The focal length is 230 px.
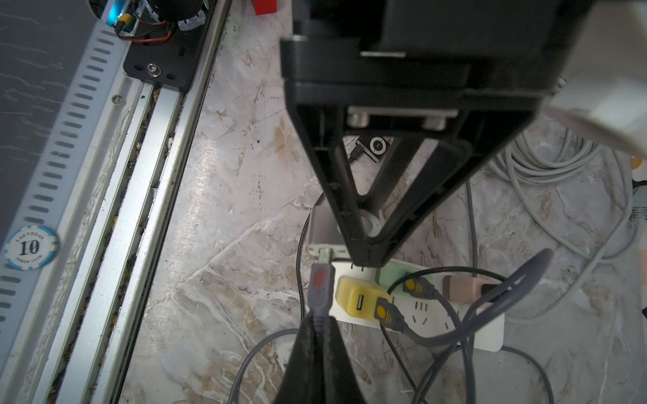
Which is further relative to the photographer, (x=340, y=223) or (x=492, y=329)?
(x=492, y=329)

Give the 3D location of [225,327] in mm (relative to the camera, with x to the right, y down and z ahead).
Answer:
(-101, 130, 248)

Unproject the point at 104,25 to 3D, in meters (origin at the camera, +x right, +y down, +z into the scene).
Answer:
(-0.254, -0.194, 0.269)

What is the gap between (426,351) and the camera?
0.930 feet

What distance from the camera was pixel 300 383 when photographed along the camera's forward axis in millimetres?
63

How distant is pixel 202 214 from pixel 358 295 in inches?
7.49

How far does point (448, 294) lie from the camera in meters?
0.255

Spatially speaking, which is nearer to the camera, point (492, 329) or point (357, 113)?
point (357, 113)

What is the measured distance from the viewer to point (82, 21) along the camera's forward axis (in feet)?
0.871

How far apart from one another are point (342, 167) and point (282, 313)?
228mm

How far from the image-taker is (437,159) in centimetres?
8.3

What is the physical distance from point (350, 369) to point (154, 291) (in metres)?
0.257

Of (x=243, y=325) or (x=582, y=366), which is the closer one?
(x=243, y=325)

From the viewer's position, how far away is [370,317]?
0.201 m

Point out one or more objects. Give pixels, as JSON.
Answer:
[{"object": "grey cable plug", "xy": [320, 286]}]

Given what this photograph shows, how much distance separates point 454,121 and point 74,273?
1.124 feet

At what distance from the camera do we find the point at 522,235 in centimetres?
33.6

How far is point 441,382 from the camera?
28.2 cm
